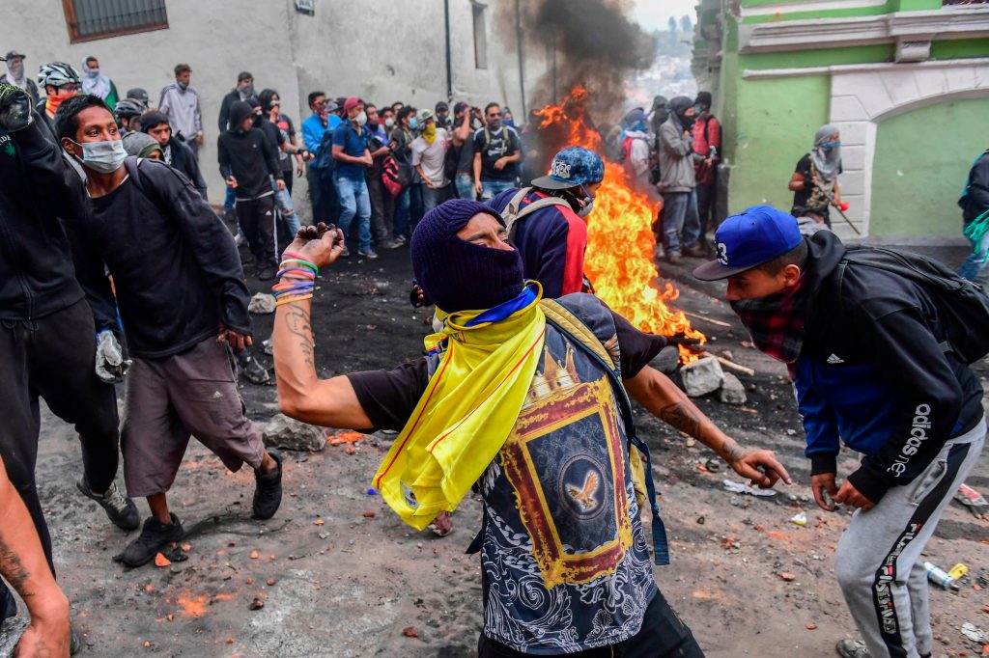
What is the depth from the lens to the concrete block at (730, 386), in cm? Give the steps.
Edges: (729, 372), (729, 404)
Actual size parallel to the image plane ≈ 26.8 cm
Size in pixels = 404 - 372 = 32 px
Focal length ≈ 780 px
Distance = focal length * actual size / size in pixels = 780 * 26.8 / 32 = 653.2 cm
